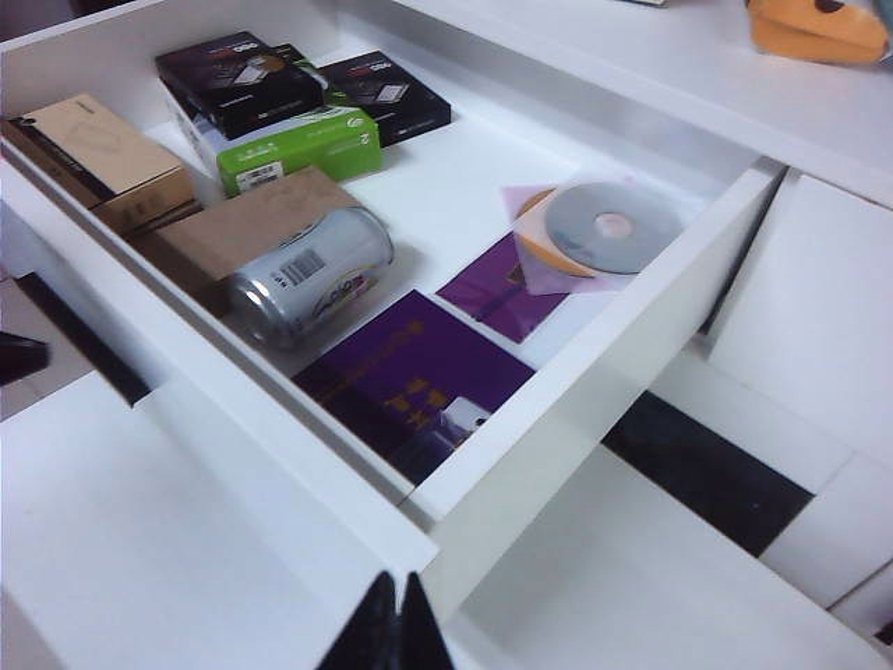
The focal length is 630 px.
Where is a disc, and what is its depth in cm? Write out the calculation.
Pixel: (609, 226)
Edge pixels: (606, 271), (619, 184)
Apparent size = √((619 - 606)² + (271 - 184)²) = 88 px
Physical size ≈ 7.6 cm
Distance from the camera = focal length × physical size / apparent size = 630 × 7.6 / 88 = 54.4 cm
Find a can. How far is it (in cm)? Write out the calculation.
Pixel: (293, 286)
Edge pixels: (245, 323), (381, 222)
Apparent size = √((381 - 245)² + (323 - 222)²) = 169 px
Physical size ≈ 12.7 cm
Distance from the camera = focal length × physical size / apparent size = 630 × 12.7 / 169 = 47.3 cm
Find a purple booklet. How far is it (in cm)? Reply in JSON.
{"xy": [413, 383], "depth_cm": 43.2}
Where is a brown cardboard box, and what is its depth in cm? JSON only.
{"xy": [116, 170], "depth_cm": 49.8}
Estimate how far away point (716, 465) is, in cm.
60.1
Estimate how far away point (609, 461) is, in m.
0.607
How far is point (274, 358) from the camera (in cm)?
45.2
